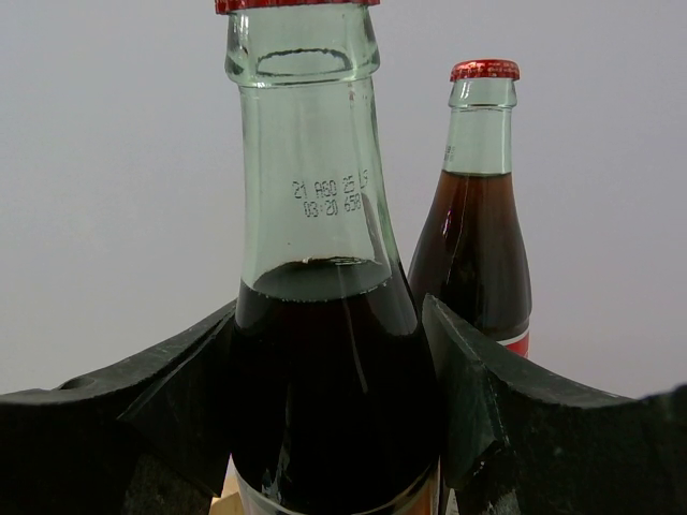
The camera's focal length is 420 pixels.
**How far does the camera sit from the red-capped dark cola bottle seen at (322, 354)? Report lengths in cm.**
~10.1 centimeters.

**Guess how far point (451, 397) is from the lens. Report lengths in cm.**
~10.5 centimeters.

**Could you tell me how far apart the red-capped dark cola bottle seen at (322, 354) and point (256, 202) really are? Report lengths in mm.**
~40 millimeters.

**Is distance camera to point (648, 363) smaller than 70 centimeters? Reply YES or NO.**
YES.

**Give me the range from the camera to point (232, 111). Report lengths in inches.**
~14.8 inches.

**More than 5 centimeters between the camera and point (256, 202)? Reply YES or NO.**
YES.

